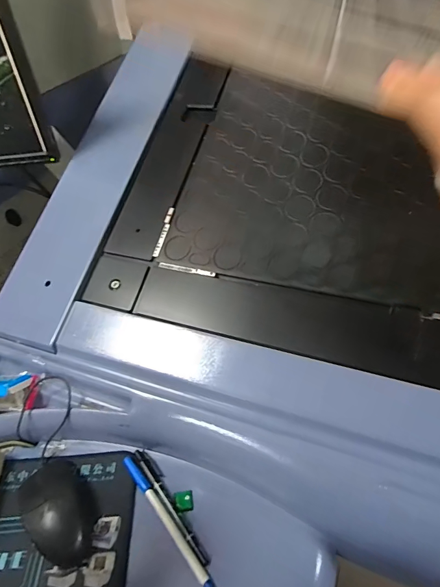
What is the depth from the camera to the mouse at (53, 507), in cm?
41.8
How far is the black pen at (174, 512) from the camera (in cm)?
42.0
